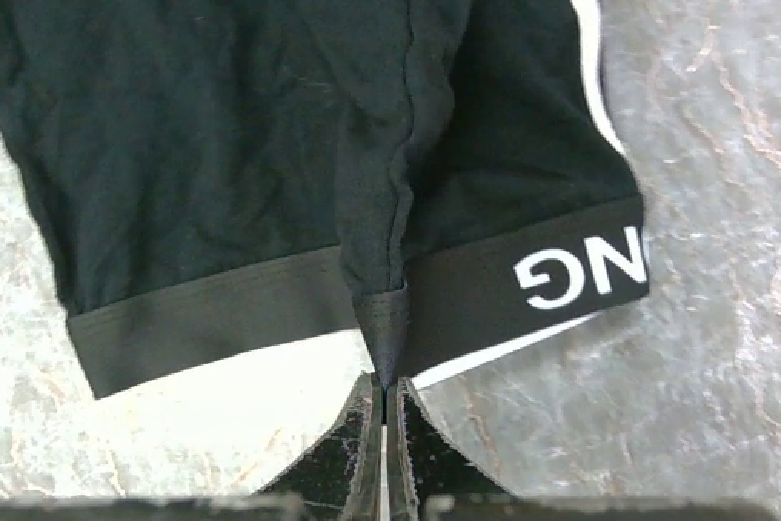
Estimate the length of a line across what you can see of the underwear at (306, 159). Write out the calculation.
Physical span ≈ 20.7 cm
Endpoints: (20, 169), (621, 149)
Span in pixels = √((621 - 20)² + (169 - 149)²) = 601 px
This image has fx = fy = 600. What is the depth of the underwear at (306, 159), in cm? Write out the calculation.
Distance = focal length × physical span / span in pixels = 600 × 20.7 / 601 = 20.7 cm
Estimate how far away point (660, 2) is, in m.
0.20
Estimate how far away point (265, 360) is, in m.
0.22
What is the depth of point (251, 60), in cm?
20.5
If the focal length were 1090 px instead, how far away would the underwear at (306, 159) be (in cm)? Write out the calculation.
Distance = focal length × physical span / span in pixels = 1090 × 20.7 / 601 = 37.5 cm
